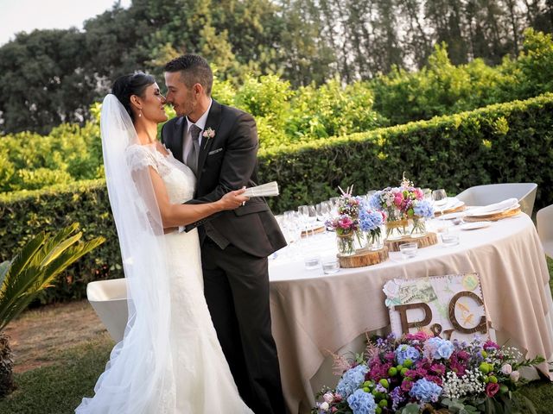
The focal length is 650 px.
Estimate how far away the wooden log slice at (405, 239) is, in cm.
414.1
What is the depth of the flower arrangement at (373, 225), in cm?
390.6
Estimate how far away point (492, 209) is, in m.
4.652
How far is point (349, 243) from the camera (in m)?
3.961
